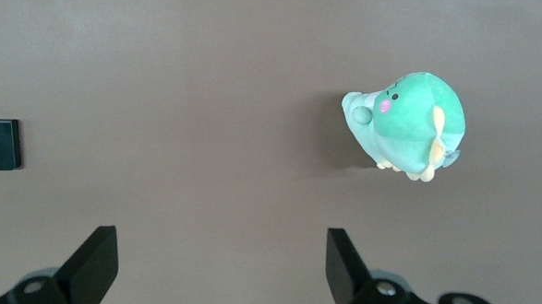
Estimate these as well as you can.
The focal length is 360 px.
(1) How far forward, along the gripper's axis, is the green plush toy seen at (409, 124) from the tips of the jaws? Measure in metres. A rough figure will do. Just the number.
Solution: 0.25
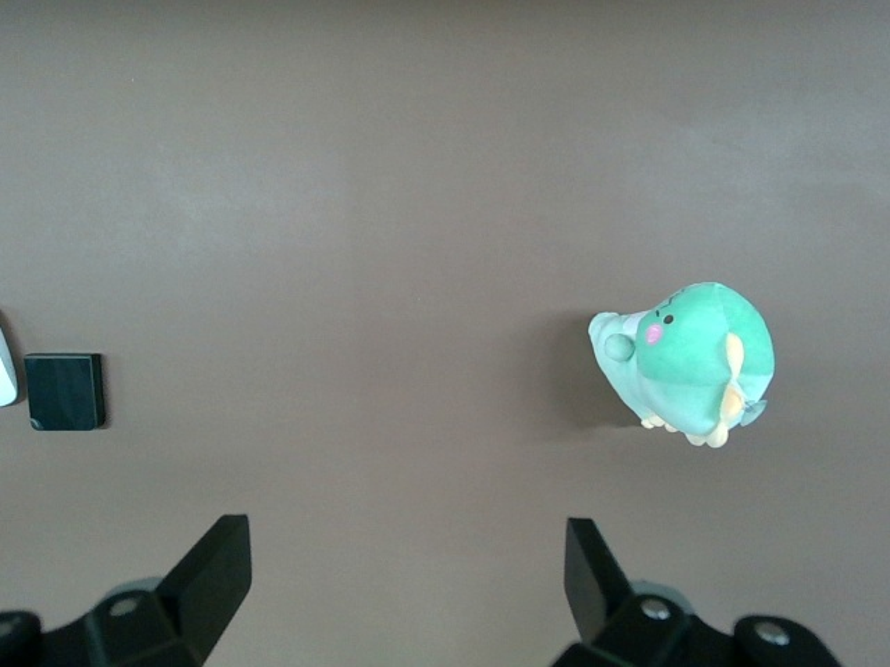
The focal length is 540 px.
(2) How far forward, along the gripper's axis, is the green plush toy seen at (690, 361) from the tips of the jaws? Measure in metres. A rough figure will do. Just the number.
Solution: 0.25
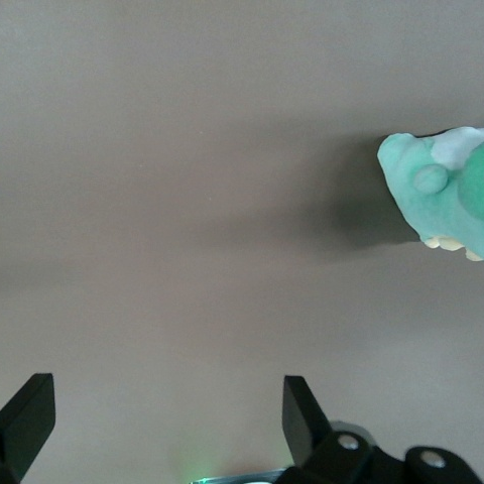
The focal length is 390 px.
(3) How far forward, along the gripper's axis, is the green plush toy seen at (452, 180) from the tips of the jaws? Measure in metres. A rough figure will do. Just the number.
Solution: 0.16
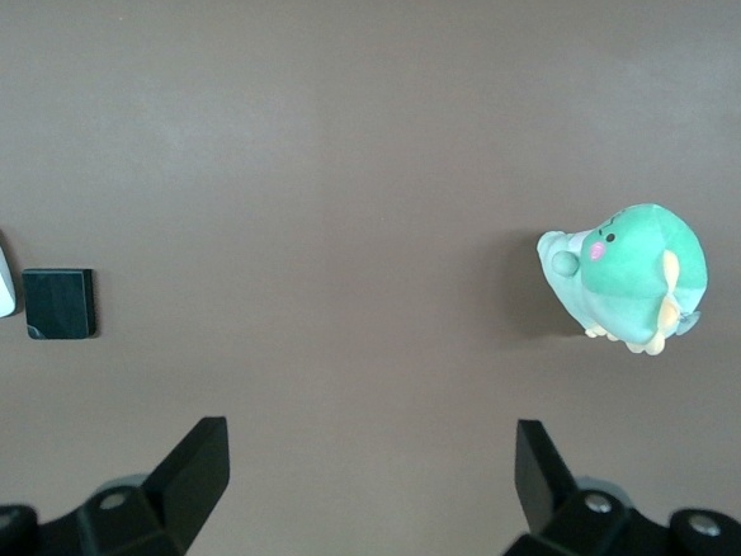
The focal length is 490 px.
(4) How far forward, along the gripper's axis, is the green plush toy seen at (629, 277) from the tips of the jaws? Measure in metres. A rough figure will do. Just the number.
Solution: 0.25
